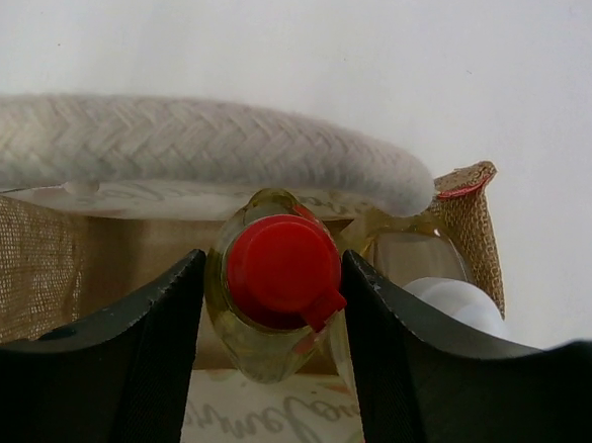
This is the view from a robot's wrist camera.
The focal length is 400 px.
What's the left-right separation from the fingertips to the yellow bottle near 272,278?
Should be 0.1 cm to the right.
